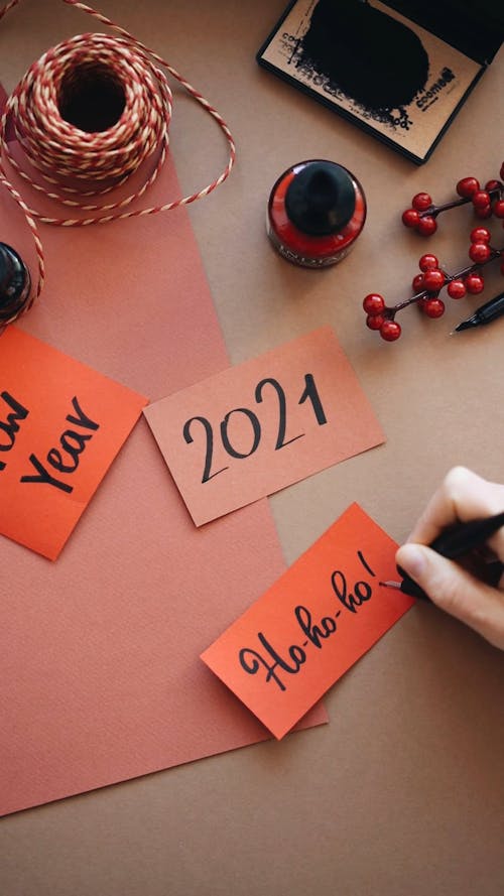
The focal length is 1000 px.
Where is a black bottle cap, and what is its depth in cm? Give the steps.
Pixel: (321, 199)
Endpoints: (307, 233), (334, 162)
Size in the image = √((334 − 307)² + (233 − 162)²) = 76 px
Physical size ≈ 2.9 cm
Depth = focal length × physical size ÷ size in the image = 1000 × 2.9 ÷ 76 = 38.2 cm
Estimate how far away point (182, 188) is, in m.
0.434
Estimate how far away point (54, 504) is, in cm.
42.7
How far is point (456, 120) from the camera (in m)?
0.437
